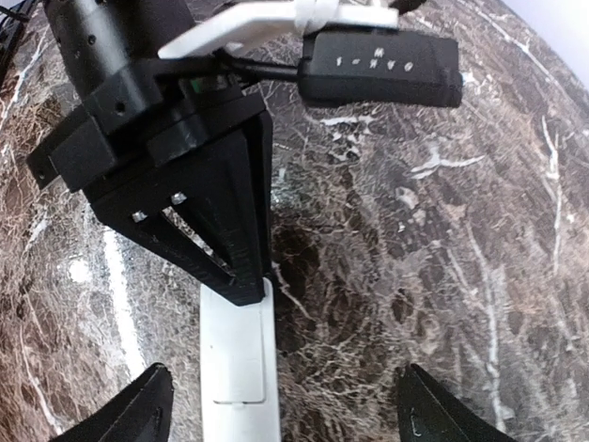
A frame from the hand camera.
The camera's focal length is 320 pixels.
Q: Estimate how far from the lens the spot at pixel x=544, y=384 is.
[a] 52 mm
[b] 75 mm
[c] 152 mm
[d] 107 mm
A: [c]
Q: what is distance of the spot at pixel x=169, y=269 to the camera
[a] 172 mm
[b] 374 mm
A: [a]
Q: Estimate depth: the spot at pixel x=432, y=186.
[a] 204 mm
[b] 93 mm
[c] 42 mm
A: [a]
Q: Under 400 mm from the camera, the spot at pixel x=533, y=260?
[a] No
[b] Yes
A: [b]
Q: What's the camera depth reading for the spot at pixel x=502, y=348?
[a] 341 mm
[b] 235 mm
[c] 162 mm
A: [c]
